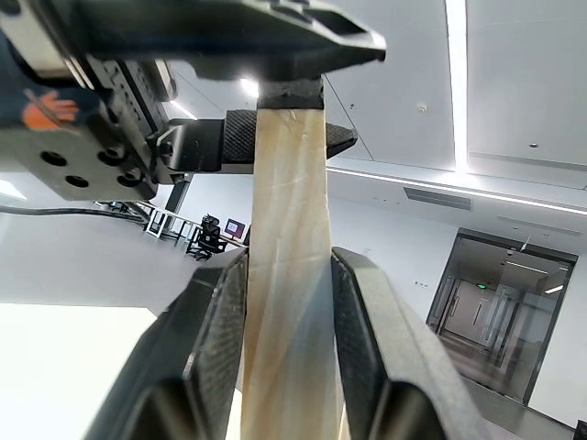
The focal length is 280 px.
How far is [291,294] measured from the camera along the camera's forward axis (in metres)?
0.092

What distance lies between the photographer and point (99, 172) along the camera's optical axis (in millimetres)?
106

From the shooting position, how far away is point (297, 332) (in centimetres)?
9.0

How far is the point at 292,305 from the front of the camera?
91 millimetres

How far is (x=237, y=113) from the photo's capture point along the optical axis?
0.492ft

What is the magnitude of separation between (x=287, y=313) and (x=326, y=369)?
21mm

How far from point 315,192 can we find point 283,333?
0.051 m

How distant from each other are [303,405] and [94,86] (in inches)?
4.83

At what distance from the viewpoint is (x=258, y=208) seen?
0.101 m

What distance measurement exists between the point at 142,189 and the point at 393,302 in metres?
0.115

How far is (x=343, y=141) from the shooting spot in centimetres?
14.6

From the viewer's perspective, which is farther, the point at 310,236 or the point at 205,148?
the point at 205,148

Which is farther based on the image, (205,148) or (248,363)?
(205,148)

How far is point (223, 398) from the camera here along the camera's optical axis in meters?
0.068

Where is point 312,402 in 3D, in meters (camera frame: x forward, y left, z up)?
(0.087, -0.006, -0.052)

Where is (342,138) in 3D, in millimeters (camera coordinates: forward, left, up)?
(146, -26, 51)

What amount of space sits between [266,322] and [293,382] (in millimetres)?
20

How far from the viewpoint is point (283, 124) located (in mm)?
109

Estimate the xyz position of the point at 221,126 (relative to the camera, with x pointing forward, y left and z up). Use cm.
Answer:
(14.8, 3.8, 5.8)

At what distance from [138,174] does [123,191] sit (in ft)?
0.033
